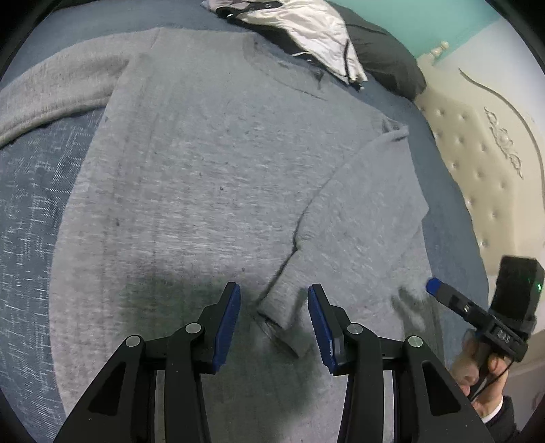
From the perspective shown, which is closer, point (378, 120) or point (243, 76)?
point (243, 76)

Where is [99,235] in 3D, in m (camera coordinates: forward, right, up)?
(0.091, -0.104, -0.002)

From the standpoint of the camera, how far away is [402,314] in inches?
8.51

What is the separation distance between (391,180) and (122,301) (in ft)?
1.16

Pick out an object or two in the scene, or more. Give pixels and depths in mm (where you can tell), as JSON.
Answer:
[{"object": "blue bed", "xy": [31, 191]}, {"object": "grey sweater", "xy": [204, 177], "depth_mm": 145}]

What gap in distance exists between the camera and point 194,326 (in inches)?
2.98

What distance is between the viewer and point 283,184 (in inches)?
7.16

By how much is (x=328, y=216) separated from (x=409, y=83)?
104.6 cm

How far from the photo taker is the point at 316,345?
0.14m

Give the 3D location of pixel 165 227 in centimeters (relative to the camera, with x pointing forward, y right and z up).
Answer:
(12.0, -7.0, 0.3)

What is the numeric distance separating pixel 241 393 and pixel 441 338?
363mm

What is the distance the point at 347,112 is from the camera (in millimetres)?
319

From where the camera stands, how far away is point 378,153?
298 mm

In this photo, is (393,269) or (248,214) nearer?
(248,214)

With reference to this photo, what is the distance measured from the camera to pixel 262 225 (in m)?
0.16

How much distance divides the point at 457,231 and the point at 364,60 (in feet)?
2.51

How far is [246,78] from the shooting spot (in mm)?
213

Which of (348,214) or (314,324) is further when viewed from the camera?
(348,214)
